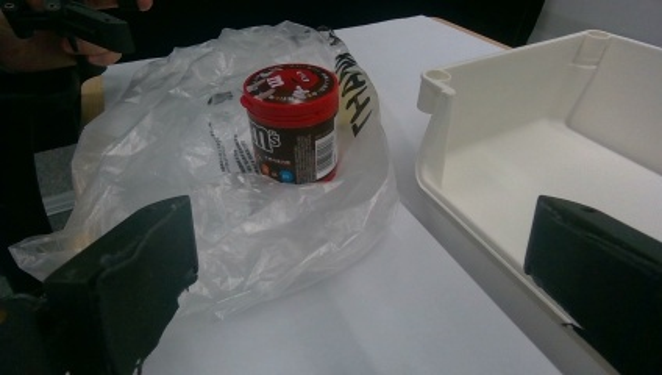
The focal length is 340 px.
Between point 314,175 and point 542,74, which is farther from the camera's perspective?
point 542,74

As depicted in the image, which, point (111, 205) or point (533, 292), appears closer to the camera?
point (533, 292)

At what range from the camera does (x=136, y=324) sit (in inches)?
2.45

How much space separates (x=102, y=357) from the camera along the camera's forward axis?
5.5 centimetres

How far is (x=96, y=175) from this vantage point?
0.200 meters

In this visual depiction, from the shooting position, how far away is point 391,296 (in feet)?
0.638

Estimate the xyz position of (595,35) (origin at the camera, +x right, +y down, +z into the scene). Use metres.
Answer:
(0.223, -0.127, 0.283)

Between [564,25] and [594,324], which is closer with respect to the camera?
[594,324]

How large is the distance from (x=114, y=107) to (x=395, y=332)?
0.905 ft

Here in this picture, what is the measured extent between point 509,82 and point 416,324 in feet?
0.667

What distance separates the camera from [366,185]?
7.91 inches

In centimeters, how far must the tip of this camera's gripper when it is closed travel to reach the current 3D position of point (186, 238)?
5.4

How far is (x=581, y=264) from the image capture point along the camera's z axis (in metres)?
0.070

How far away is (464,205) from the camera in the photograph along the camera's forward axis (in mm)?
244

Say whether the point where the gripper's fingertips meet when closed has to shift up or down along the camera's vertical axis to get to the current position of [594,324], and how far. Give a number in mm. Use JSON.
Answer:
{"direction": "down", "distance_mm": 22}

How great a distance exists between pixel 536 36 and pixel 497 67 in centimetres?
152.0

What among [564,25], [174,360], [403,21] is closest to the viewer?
[174,360]

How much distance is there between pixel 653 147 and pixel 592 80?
72 millimetres

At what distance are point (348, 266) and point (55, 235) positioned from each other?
154 mm

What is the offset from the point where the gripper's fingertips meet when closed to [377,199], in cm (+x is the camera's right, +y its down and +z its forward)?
(1.6, 0.0, 7.0)

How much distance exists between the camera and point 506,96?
0.908 ft

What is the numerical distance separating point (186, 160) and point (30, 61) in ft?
0.607

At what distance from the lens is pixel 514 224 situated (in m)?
0.232

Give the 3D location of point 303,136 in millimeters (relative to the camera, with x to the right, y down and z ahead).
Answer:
(-17, -33, 221)

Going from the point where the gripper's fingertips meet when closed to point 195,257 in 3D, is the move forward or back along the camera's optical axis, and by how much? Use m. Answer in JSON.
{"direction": "back", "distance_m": 0.029}

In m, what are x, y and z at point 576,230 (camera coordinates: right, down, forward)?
(0.052, 0.009, 0.071)

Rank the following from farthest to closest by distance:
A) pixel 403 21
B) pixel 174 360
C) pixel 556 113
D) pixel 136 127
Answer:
pixel 403 21 > pixel 556 113 > pixel 136 127 > pixel 174 360
